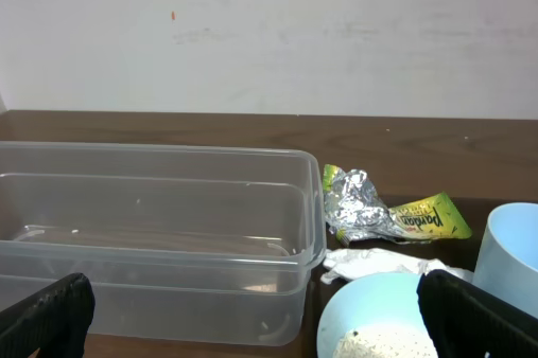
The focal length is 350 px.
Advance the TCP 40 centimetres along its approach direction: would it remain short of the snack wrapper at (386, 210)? No.
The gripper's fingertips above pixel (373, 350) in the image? Yes.
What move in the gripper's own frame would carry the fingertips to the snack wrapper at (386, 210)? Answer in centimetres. The hand-frame displacement from the fingertips to the snack wrapper at (386, 210) is 13.1 centimetres to the right, 11.9 centimetres down and 22.3 centimetres forward.
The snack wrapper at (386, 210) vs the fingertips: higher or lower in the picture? The snack wrapper at (386, 210) is higher in the picture.
